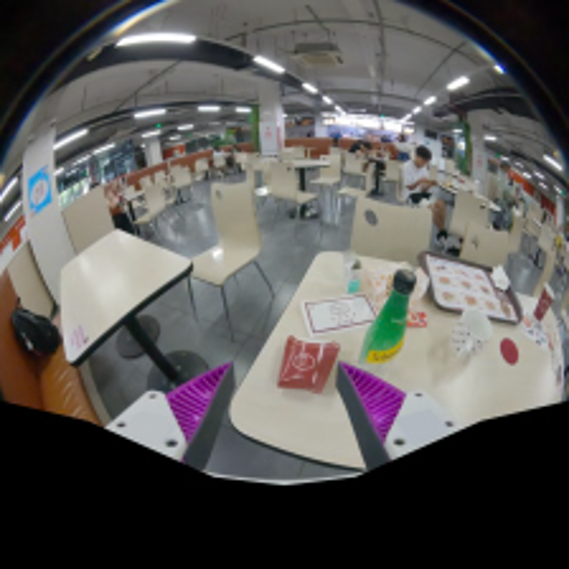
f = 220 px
Could you tell me how far apart the red packet located at (308, 367) and the pale table located at (445, 382) really are?
10.9 inches
Find the distance between the green bottle located at (389, 316) and the white sheet located at (336, 316).
8.0 inches
The white sheet located at (336, 316) is how far from the camera?
18.9 inches
Which is nearer to the camera, would you say: point (301, 107) or the green bottle located at (389, 316)?
the green bottle located at (389, 316)
What's the camera's distance to point (384, 275)?
20.6 inches
What distance separates point (349, 450) from point (301, 107)?
326.2 inches
I want to know how far point (285, 412) is from point (234, 153).
283.0 inches
Can you measure point (384, 275) to point (341, 450)?
16.4 inches
